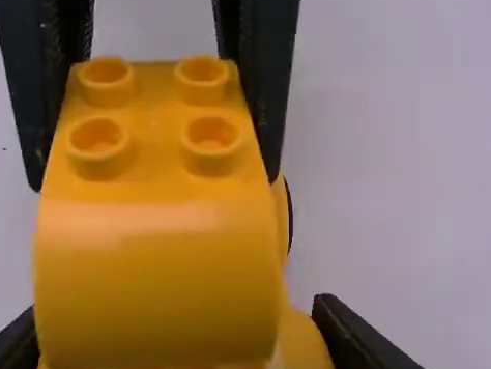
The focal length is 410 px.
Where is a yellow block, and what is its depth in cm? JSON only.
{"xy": [156, 260], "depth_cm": 5.3}
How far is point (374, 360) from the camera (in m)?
0.064
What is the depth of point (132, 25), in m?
0.215
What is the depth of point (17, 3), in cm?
6.3
